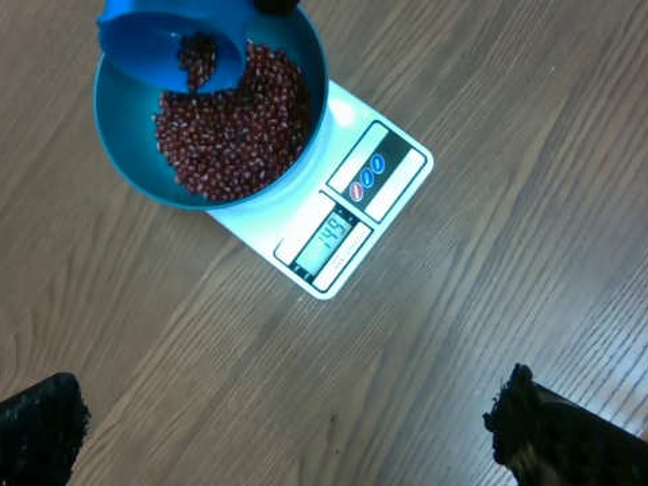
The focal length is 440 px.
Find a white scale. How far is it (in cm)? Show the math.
Location: (313, 224)
Edges: (267, 260), (381, 116)
Apparent size = √((381 - 267)² + (260 - 116)²) = 184 px
Real size ≈ 15.2 cm
Distance from the camera = focal length · real size / apparent size = 440 · 15.2 / 184 = 36.3 cm
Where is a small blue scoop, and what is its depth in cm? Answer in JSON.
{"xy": [145, 26], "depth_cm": 26.0}
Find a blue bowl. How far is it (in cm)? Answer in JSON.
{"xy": [124, 99], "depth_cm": 33.2}
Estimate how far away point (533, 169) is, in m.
0.360
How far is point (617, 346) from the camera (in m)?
0.341
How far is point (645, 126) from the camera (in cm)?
35.0
